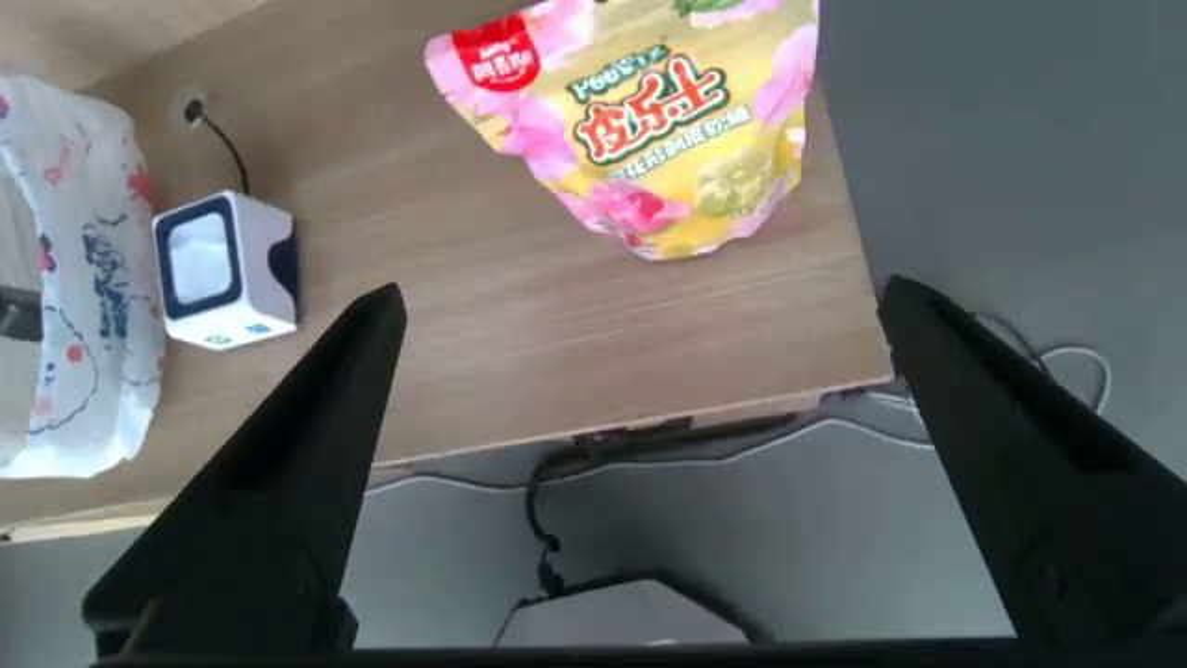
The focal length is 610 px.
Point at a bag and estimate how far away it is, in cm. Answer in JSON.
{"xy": [640, 93], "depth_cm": 28.6}
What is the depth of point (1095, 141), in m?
1.017
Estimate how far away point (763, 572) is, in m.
1.040
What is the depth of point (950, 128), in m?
1.080
